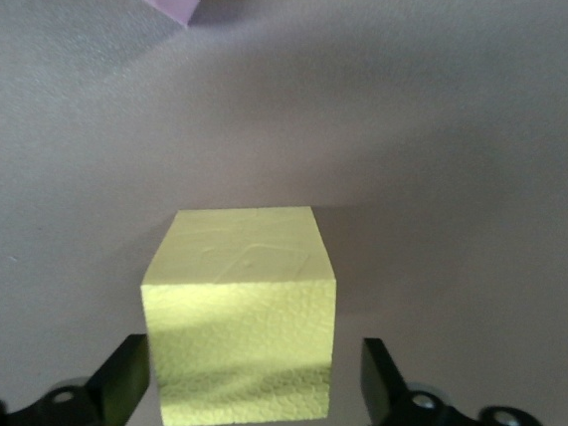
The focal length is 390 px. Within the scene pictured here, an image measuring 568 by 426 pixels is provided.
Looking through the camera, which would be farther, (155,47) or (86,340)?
(86,340)

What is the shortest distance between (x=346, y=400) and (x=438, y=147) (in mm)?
149

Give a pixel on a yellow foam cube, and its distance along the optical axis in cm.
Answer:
(241, 314), 11.9 cm

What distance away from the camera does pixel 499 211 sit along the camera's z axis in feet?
0.616

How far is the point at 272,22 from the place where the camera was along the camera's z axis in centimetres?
14.9

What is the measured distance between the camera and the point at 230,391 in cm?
12.9

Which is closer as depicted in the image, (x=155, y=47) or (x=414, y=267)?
(x=155, y=47)

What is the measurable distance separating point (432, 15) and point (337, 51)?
1.58 inches

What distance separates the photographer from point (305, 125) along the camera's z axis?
164mm

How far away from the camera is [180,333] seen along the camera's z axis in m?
0.120

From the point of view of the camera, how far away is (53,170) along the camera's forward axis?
0.160m

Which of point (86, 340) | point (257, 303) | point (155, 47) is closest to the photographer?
point (257, 303)

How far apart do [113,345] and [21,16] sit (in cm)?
15.0

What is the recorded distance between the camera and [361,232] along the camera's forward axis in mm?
184

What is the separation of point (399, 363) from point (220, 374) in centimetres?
12.7

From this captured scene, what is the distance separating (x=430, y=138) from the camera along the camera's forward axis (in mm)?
171

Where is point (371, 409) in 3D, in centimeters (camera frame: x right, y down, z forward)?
(3.1, 6.9, 13.6)

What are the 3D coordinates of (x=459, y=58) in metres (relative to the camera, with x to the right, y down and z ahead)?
(0.073, -0.064, 0.160)
